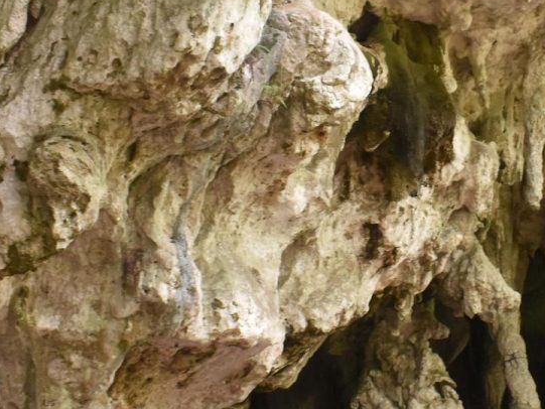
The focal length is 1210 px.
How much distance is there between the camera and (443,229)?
38.8ft

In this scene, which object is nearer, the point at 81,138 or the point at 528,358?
the point at 81,138

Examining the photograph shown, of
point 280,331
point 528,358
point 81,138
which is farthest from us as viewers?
point 528,358

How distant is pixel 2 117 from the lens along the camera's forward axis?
28.0 feet

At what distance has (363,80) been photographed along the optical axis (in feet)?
31.1

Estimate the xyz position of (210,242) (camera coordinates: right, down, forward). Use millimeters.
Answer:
(-482, 305, 9857)

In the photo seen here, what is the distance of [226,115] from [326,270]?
256cm

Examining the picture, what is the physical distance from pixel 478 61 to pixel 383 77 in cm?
141

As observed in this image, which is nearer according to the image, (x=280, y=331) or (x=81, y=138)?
(x=81, y=138)

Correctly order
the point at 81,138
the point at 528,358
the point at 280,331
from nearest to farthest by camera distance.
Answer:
the point at 81,138 → the point at 280,331 → the point at 528,358

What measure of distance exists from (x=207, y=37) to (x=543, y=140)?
17.0ft

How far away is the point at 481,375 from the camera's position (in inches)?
638

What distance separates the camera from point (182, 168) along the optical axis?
9.38m

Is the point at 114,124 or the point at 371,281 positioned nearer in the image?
the point at 114,124

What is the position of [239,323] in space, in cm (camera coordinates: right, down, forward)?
(-25, 94, 960)

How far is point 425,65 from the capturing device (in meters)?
11.4

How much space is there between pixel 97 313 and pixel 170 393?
1.44 metres

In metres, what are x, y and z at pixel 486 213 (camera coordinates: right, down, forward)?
(2.17, 0.08, 12.14)

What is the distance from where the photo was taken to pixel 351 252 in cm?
1114

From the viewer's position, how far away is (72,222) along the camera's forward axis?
8.57 metres

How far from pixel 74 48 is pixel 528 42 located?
199 inches

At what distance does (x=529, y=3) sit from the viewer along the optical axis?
11.0 m

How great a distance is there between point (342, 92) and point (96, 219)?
207 centimetres
